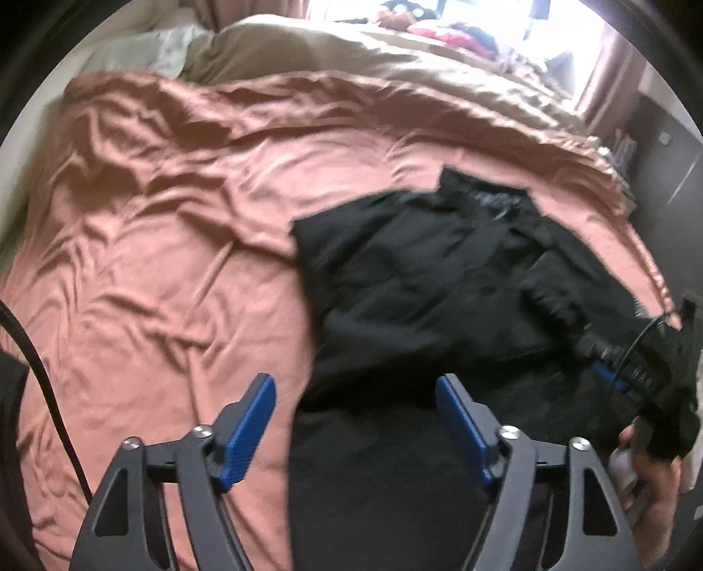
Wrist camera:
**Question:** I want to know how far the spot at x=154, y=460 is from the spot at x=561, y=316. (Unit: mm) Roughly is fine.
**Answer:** 354 mm.

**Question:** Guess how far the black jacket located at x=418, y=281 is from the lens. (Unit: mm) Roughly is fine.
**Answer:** 225 mm.

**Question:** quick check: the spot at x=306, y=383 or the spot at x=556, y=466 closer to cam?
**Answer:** The spot at x=556, y=466.

